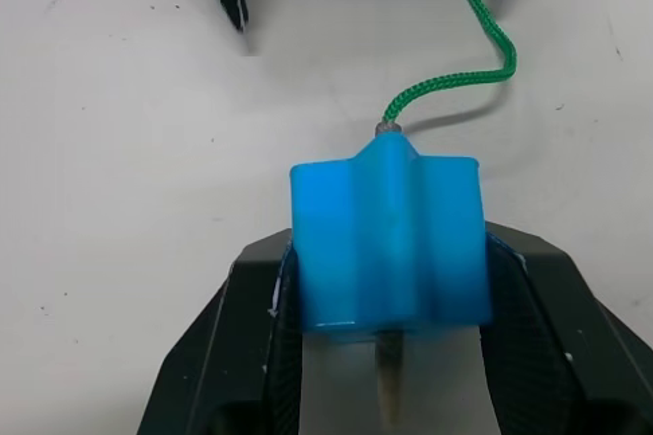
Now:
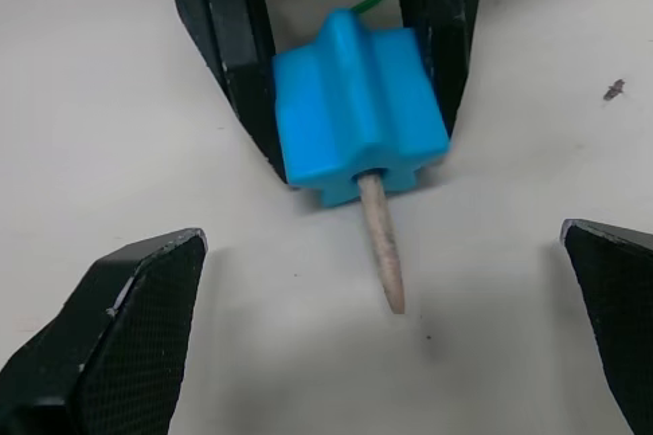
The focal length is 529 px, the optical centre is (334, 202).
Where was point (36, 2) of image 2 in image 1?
[36, 36]
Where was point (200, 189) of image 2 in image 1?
[186, 296]
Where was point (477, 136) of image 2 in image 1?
hidden
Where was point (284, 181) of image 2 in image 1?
moved
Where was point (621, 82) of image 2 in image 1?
out of view
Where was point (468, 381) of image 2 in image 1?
out of view
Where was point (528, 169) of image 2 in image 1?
hidden
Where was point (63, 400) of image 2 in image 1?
on the gripper
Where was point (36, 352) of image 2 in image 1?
on the gripper
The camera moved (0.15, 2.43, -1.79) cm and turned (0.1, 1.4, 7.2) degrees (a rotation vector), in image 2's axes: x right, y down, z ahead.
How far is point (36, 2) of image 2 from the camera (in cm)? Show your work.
Match in image 1: (36, 36)
Lens distortion: small
Corrected for the turn = (36, 36) rotated by (-0.1, -1.4, -7.2) degrees = (0, 75)
Parallax in y = 75 - 2 = 73 px
Pixels from centre = 75 - 202 = -127 px
Depth = (focal length × move down - pixels from centre × move ahead) / parallax = (529 × 2.43 - (-127) × (-1.79)) / 73 = (1285.47 - 227.33) / 73 = 1058.14 / 73 = 14.5 cm
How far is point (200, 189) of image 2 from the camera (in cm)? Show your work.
Match in image 1: (186, 296)
Lens distortion: small
Corrected for the turn = (186, 296) rotated by (-0.1, -1.4, -7.2) degrees = (185, 316)
Parallax in y = 316 - 189 = 127 px
Pixels from centre = 316 - 202 = 114 px
Depth = (focal length × move down - pixels from centre × move ahead) / parallax = (529 × 2.43 - 114 × (-1.79)) / 127 = (1285.47 - (-204.06)) / 127 = 1489.53 / 127 = 11.7 cm
